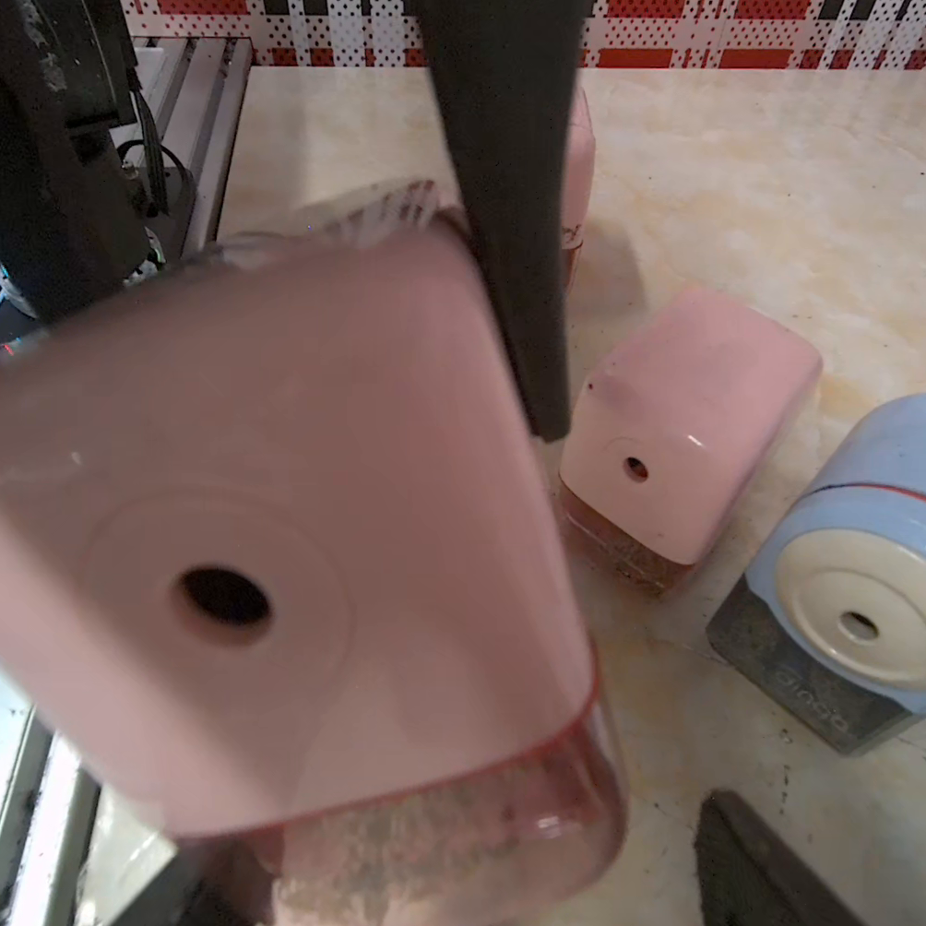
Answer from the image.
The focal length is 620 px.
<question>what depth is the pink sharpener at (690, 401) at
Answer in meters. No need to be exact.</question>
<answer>Roughly 0.18 m from the viewpoint.</answer>
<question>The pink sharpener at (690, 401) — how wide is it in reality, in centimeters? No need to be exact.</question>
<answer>Best guess: 5 cm.</answer>
